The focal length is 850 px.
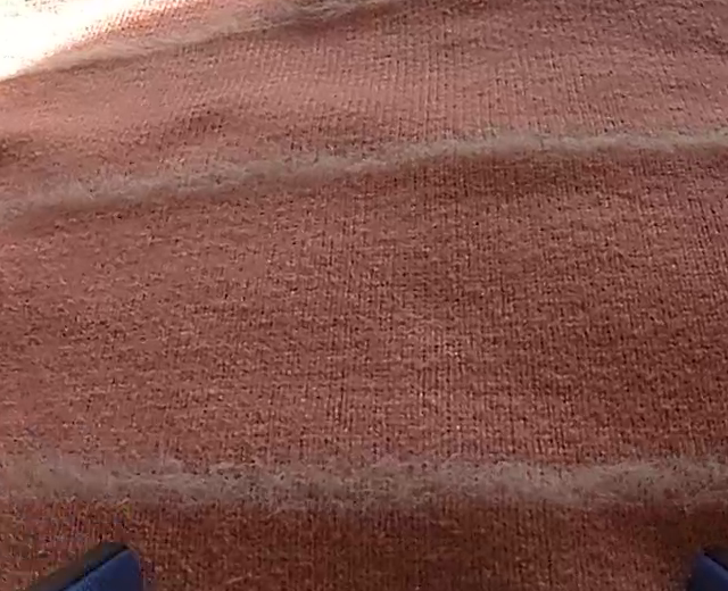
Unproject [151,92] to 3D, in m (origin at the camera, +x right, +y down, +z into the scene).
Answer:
(-0.069, -0.067, 0.266)

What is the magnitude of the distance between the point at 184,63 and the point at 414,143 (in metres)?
0.105

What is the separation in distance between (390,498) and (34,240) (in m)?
0.129

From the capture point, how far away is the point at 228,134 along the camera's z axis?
0.236m

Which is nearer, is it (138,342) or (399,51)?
(138,342)

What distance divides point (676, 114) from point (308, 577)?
14.8 centimetres

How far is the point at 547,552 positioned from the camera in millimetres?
142

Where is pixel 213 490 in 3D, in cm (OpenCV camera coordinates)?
(-3.0, 3.8, 16.2)

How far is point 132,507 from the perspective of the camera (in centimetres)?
16.3

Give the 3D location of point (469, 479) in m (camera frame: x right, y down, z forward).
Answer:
(0.019, 0.034, 0.153)

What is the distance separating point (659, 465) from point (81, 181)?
17.3 cm

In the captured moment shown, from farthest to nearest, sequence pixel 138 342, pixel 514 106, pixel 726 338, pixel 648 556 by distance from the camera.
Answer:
pixel 514 106 → pixel 138 342 → pixel 726 338 → pixel 648 556

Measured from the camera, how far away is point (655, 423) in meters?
0.153

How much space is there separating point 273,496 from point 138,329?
5.8 centimetres

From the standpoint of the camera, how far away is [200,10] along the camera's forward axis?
307 mm

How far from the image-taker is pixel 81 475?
0.559 ft

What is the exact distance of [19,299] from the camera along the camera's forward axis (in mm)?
208

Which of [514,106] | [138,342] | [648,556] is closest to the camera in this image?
[648,556]

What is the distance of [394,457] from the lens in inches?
6.28

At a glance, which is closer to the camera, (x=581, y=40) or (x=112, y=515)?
(x=112, y=515)

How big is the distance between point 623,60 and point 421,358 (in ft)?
0.379

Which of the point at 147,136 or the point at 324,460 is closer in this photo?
the point at 324,460

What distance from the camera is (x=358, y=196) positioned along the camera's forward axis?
0.206 metres
